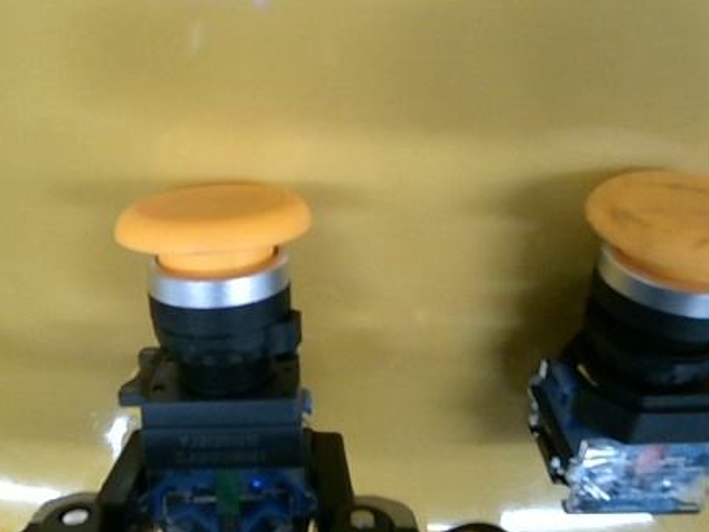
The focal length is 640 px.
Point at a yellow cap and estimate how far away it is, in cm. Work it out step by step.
Position in the image: (218, 229)
Edge pixels: (115, 230), (305, 230)
Size in pixels = 305 - 115 = 190 px
Real size ~ 3.9 cm
Distance from the camera = focal length * real size / size in pixels = 640 * 3.9 / 190 = 13.1 cm
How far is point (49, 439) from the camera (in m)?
0.181
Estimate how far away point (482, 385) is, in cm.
17.2
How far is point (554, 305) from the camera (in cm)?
16.0
